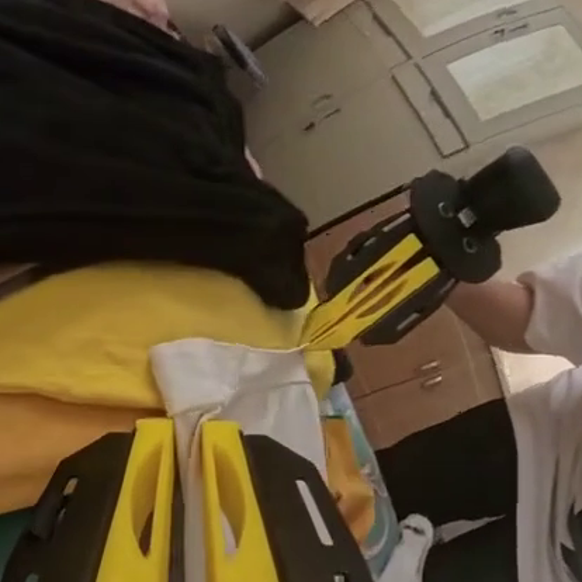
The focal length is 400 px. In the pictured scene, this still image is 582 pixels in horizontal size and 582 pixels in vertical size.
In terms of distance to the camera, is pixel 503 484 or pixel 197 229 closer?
pixel 197 229

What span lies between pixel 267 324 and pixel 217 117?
0.227m

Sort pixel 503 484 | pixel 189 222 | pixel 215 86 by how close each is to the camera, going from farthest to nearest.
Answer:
pixel 503 484 → pixel 215 86 → pixel 189 222

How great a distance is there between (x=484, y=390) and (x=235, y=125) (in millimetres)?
1988

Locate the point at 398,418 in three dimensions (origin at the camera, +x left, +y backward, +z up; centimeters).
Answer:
(-64.0, -219.6, -68.7)

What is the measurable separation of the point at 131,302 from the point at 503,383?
2150 mm

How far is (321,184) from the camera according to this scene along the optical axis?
98.04 inches

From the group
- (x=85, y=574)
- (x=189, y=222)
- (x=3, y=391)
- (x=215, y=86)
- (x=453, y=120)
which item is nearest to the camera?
(x=85, y=574)

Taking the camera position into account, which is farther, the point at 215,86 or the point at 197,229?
the point at 215,86

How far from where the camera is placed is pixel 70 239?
15.0cm

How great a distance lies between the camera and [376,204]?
230.1 cm

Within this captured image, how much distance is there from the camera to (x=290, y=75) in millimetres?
2513

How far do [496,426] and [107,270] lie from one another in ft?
2.251

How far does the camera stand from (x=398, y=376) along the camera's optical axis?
219.6 cm

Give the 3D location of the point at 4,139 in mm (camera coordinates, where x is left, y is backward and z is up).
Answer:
(113, -139, 74)

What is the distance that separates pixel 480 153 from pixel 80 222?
2.317 metres

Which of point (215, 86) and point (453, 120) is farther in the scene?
point (453, 120)

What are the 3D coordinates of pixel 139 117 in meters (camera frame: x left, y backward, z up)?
(0.091, -0.246, 0.120)

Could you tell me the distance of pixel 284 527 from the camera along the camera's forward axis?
0.246 ft

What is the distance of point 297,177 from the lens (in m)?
2.554

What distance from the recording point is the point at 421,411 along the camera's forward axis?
213.6cm

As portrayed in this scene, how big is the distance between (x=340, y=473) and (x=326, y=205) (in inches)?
87.36

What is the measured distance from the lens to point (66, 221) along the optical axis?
14.7cm
